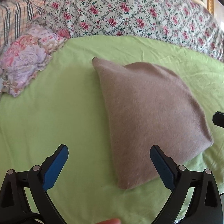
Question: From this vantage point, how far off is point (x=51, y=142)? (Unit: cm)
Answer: 18.8 centimetres.

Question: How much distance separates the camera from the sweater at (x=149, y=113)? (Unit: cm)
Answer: 16.6 centimetres.

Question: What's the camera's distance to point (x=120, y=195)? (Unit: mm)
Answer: 135 millimetres.

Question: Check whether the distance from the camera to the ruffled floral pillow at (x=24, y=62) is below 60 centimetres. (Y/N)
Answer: Y.

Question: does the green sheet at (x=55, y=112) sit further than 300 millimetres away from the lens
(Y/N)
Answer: N.

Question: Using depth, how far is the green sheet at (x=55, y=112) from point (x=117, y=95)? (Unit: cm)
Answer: 15.5 centimetres.

